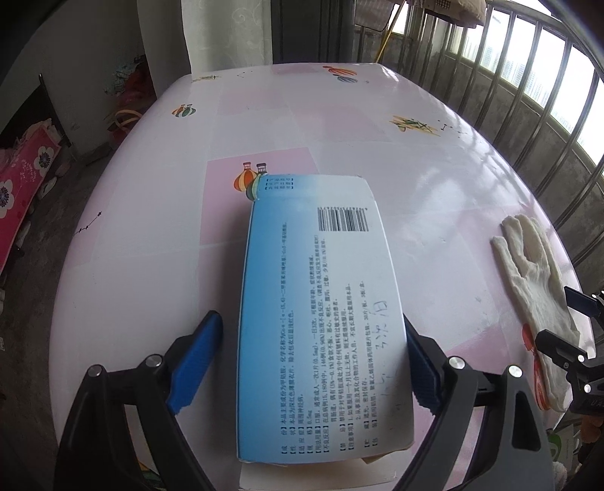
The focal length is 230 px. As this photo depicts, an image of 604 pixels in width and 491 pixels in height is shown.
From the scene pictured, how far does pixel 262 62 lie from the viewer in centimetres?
62.5

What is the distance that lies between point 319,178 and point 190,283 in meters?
0.101

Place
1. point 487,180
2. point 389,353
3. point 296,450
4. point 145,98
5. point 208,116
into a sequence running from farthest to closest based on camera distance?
point 145,98, point 208,116, point 487,180, point 389,353, point 296,450

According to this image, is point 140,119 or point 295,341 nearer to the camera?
point 295,341

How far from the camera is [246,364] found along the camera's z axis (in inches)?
3.16

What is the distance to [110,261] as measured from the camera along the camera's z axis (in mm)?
129

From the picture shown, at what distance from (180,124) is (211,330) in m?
0.268

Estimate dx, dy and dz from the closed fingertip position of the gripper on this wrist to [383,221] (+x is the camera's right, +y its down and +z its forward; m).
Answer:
(0.058, -0.058, 0.027)

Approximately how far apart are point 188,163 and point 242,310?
16.4 cm

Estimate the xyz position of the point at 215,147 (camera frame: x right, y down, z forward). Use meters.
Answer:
(-0.086, -0.106, 0.201)

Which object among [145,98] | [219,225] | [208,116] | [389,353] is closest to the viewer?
[389,353]

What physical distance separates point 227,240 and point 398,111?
29.9 cm

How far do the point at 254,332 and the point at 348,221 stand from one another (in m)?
0.072

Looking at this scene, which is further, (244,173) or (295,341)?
(244,173)

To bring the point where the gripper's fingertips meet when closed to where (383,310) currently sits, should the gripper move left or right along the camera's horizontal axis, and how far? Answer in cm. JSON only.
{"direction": "right", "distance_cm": 3.6}

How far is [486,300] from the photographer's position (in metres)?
0.125

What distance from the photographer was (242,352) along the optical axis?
0.083m

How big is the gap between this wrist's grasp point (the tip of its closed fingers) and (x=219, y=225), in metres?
0.081

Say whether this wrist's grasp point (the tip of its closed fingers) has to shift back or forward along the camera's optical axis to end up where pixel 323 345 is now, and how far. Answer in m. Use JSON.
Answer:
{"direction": "back", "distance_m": 0.045}

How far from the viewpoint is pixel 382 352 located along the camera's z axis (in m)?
0.084

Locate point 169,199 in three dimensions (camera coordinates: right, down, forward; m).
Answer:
(-0.107, -0.044, 0.162)

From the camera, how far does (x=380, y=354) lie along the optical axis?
0.274ft

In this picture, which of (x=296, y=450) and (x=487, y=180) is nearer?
(x=296, y=450)

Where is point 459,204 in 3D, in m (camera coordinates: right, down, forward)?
(0.143, -0.045, 0.172)

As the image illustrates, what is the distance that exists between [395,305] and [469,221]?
0.439 ft

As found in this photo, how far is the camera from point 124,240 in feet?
0.459

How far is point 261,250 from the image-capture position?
0.355 ft
